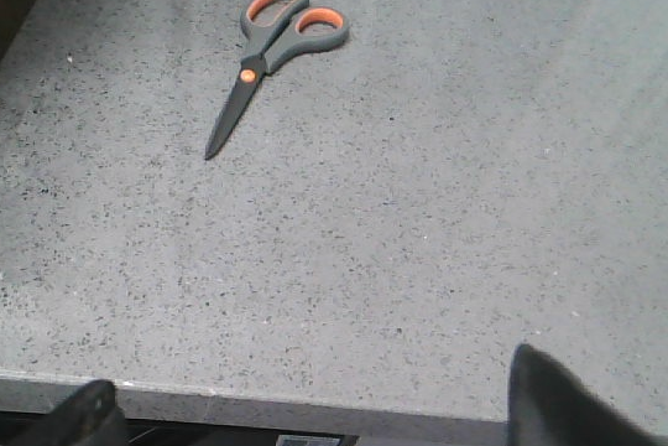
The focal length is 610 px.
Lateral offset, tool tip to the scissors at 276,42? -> left by 3.0 centimetres
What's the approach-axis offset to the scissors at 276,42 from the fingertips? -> roughly 37.4 centimetres
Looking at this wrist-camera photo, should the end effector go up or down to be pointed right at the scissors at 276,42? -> up
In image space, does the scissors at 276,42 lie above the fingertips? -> yes
